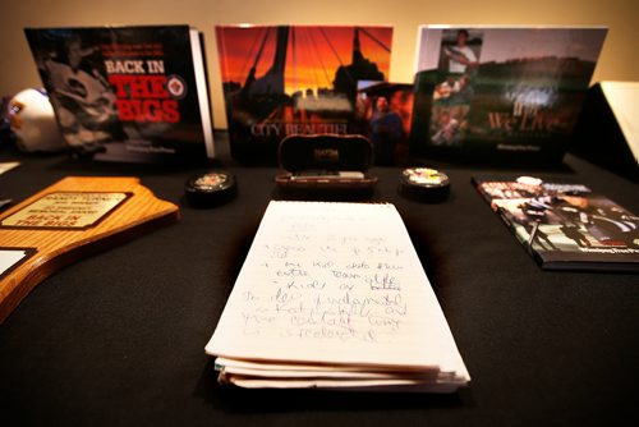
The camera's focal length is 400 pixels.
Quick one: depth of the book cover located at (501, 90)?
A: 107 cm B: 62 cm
B
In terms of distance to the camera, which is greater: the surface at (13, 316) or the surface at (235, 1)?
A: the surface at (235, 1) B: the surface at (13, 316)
A
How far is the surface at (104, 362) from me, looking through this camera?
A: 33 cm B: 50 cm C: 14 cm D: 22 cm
A
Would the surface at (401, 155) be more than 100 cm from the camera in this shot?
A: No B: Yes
A
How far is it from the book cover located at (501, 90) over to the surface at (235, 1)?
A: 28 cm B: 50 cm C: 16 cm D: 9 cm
B
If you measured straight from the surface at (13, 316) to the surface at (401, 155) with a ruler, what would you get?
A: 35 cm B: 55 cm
B
